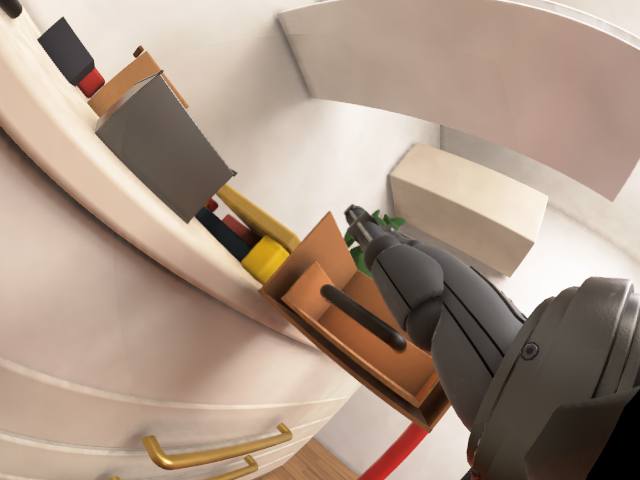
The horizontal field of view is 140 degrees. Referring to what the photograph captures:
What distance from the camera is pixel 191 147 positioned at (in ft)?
0.58

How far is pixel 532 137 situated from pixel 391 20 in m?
0.53

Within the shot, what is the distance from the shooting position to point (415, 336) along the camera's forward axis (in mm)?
74

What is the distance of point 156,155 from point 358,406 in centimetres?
207.1

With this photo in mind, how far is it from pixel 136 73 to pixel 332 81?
844 mm

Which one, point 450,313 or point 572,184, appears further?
point 572,184

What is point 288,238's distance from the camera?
0.33 meters

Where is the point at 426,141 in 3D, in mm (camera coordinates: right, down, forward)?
(1023, -946, 2262)

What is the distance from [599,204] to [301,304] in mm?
2865

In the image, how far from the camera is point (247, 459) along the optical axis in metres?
0.45

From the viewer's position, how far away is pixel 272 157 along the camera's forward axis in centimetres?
114.0

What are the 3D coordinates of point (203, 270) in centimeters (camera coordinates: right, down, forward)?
(-8.5, 2.2, 17.8)

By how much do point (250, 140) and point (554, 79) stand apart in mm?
1073

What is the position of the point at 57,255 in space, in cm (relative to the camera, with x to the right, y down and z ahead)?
(-16.3, 1.0, 10.5)

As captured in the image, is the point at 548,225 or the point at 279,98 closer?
the point at 279,98

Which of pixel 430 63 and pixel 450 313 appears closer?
pixel 450 313

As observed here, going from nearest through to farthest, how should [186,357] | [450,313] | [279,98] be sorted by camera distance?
1. [450,313]
2. [186,357]
3. [279,98]

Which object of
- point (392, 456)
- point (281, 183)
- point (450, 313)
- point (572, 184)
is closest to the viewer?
point (450, 313)

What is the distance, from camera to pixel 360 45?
0.70 metres

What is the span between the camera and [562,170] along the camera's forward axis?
520mm

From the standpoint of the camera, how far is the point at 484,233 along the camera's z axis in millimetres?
1630

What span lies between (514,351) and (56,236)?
21.0cm

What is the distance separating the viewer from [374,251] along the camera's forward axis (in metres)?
0.10
